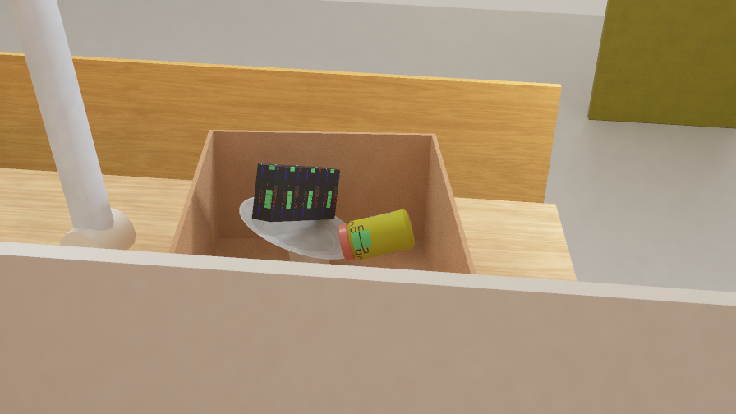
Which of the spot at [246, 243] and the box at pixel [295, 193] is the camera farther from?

The spot at [246, 243].

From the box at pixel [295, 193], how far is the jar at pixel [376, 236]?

0.15 meters.

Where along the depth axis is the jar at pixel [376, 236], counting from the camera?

1.26 meters.

